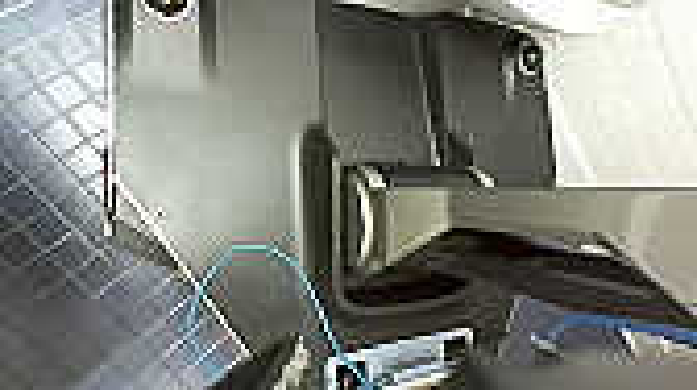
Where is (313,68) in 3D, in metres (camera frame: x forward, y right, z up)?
(0.465, -0.038, 0.172)

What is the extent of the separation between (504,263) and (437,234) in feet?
0.194

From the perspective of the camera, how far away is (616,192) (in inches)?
7.49

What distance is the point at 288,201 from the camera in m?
0.444

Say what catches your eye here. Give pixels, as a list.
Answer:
- thin blue cable (255,246)

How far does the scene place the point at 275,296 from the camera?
0.425 m

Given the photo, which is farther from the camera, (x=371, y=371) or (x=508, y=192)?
(x=371, y=371)

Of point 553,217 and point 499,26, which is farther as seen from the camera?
point 499,26

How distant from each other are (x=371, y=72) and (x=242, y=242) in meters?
0.309

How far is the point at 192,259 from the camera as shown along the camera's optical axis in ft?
1.309

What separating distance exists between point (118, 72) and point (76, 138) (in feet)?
1.058

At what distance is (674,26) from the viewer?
70.3 cm

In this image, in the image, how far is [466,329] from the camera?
0.519 metres

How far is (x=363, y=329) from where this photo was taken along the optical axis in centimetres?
46.7

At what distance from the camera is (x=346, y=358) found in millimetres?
445

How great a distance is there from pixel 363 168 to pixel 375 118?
0.156m

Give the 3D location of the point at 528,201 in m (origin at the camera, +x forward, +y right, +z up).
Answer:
(0.236, 0.118, 0.003)

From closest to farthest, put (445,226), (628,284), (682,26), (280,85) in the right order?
(628,284), (445,226), (280,85), (682,26)
